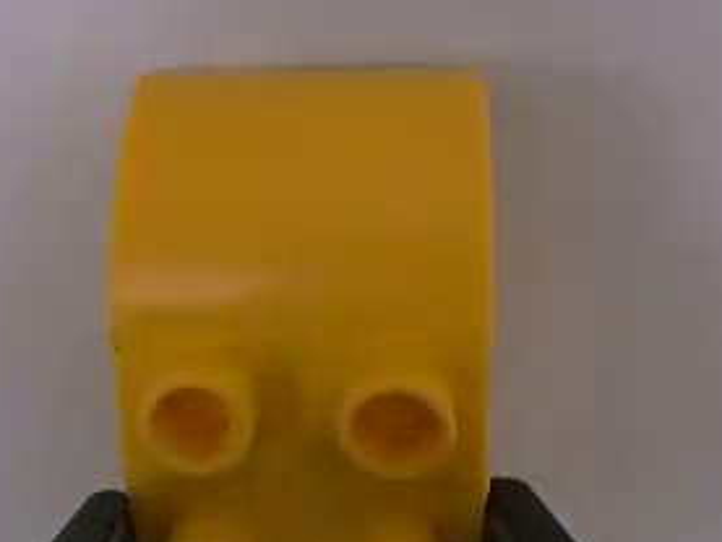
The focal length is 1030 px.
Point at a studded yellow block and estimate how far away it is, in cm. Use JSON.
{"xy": [306, 212], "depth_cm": 8.2}
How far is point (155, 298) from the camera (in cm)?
8.1
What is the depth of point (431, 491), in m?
0.084
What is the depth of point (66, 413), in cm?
10.7
